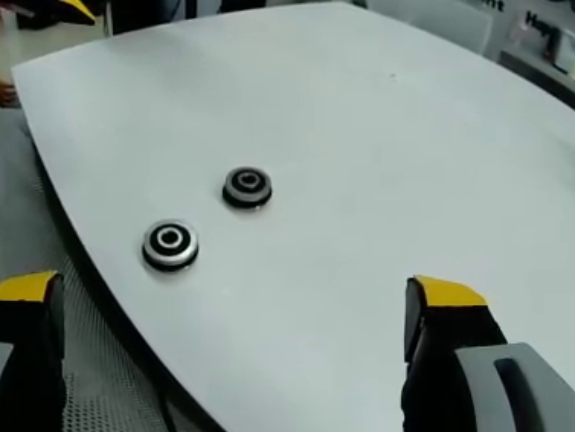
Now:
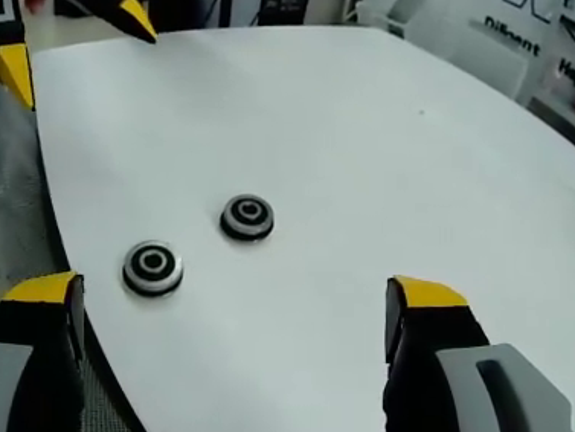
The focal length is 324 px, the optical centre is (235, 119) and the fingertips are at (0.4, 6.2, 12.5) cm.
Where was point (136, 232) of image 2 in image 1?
[148, 213]
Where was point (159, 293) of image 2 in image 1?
[179, 267]
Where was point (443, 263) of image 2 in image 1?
[438, 218]
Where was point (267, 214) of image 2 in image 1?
[265, 182]
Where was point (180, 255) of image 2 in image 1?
[193, 229]
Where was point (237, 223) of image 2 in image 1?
[238, 193]
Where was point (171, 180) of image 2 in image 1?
[169, 163]
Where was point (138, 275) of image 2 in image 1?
[157, 252]
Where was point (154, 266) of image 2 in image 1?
[171, 242]
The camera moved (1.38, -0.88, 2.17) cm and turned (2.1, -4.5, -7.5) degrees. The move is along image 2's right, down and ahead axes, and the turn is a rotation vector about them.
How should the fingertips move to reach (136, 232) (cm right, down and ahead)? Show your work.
Match in image 1: (148, 213)
Lens distortion: too large to triangulate
Depth ~ 24.6 cm
Right of the camera ~ -8.1 cm
Down from the camera ~ 9.4 cm
From the fingertips = (right, down, depth) - fingertips = (-8.1, 9.4, 24.6) - (0.4, 6.2, 12.5) = (-8.5, 3.2, 12.1) cm
Would closing now pinch that exact spot? no
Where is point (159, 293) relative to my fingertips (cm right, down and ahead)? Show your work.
Match in image 1: (179, 267)
Lens distortion: too large to triangulate
Depth ~ 19.6 cm
Right of the camera ~ -5.3 cm
Down from the camera ~ 12.1 cm
From the fingertips = (right, down, depth) - fingertips = (-5.3, 12.1, 19.6) - (0.4, 6.2, 12.5) = (-5.7, 5.9, 7.1) cm
Would closing now pinch that exact spot? no
